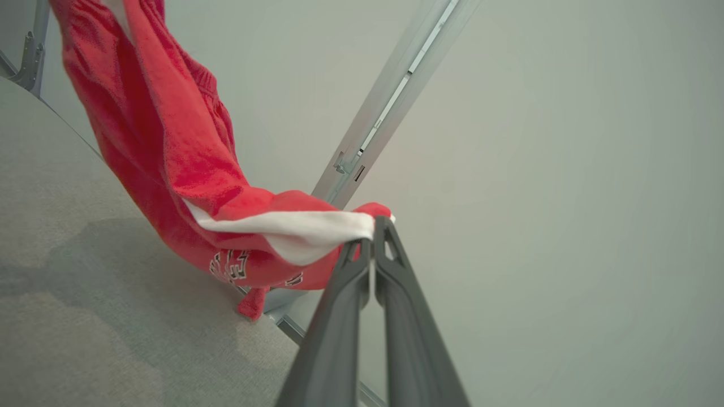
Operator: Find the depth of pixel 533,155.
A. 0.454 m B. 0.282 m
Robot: A.
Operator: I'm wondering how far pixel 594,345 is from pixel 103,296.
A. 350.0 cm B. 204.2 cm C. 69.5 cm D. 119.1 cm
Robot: C.
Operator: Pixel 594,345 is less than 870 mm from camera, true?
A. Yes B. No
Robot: A.
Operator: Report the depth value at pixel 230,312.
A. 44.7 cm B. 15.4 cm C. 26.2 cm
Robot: C.
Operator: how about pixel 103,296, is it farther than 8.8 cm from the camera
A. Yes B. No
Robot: A.
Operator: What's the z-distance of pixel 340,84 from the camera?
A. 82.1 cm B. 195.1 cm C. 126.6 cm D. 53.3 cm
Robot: D.
